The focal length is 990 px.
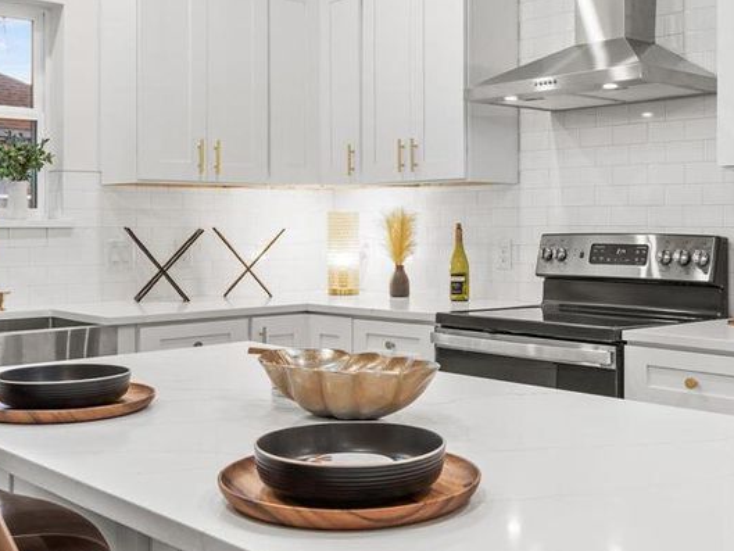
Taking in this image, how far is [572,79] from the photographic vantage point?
3.67 m

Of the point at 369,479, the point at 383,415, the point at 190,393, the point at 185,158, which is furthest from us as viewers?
the point at 185,158

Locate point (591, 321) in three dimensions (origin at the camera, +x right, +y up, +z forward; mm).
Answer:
(833, -169, 3645)

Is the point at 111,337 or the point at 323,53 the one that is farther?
the point at 323,53

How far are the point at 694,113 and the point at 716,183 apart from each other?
0.30 metres

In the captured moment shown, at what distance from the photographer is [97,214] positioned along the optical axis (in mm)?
4630

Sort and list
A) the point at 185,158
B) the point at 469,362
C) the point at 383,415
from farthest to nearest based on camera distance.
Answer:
the point at 185,158 → the point at 469,362 → the point at 383,415

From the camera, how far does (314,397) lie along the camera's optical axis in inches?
65.0

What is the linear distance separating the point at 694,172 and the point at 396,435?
2.89 meters

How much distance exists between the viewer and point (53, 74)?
455 cm

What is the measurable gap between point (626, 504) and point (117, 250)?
12.6 feet

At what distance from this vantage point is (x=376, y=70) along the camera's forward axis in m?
4.68

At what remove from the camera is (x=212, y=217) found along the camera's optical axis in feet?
16.5

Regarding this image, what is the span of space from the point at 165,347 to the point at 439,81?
166 cm

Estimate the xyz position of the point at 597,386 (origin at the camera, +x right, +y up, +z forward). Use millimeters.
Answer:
(772, -372, 3306)

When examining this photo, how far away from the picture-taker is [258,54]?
187 inches

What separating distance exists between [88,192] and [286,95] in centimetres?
105

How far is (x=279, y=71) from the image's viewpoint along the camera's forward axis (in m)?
4.83

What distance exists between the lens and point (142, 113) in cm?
438

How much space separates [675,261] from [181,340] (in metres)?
2.03

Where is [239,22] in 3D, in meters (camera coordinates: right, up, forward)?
(-0.60, 1.20, 4.67)

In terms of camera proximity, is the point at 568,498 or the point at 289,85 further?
the point at 289,85
